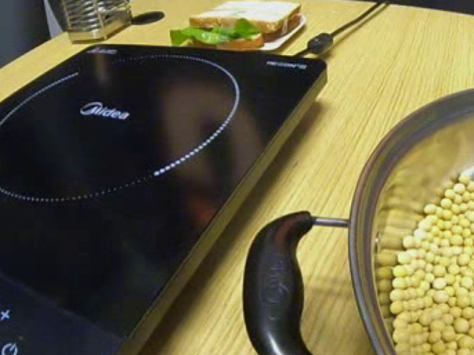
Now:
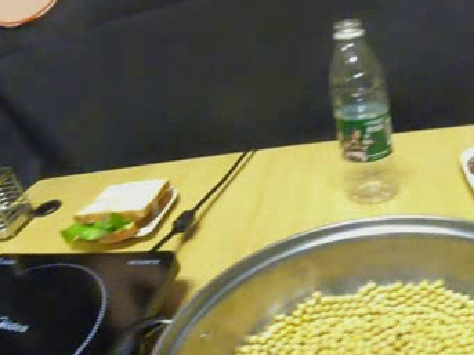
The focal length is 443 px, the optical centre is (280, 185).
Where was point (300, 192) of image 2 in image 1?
[446, 49]
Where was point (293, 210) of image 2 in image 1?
[439, 64]
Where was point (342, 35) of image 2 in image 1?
out of view
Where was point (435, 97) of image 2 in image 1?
out of view
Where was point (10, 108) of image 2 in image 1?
out of view
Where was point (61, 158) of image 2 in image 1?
out of view
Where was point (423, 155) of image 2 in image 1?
out of view
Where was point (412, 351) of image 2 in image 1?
out of view
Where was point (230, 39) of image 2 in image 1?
out of view
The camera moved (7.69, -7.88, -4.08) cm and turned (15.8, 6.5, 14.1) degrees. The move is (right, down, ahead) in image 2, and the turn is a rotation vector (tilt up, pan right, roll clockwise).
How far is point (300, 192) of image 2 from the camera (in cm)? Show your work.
Same point in image 1: (446, 49)
Lens distortion: too large to triangulate
Estimated depth ≈ 56.0 cm
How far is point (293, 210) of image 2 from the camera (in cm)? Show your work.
Same point in image 1: (439, 64)
Lens distortion: too large to triangulate
Estimated depth ≈ 52.1 cm
